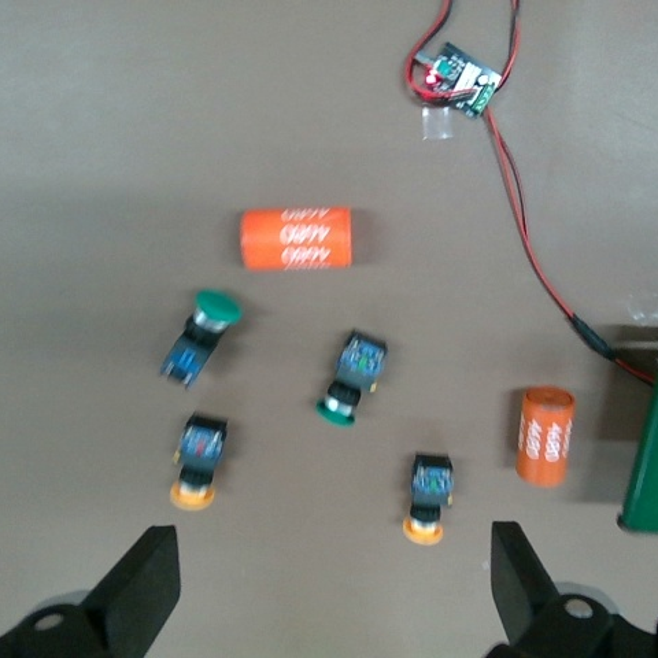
I'm curious how wide the orange can at pixel column 280, row 239 is. Use centimetres. Digits only.
=> 4.5
Length of the orange can at pixel column 280, row 239 (longest side) (centimetres)? Digits only.
=> 8.2
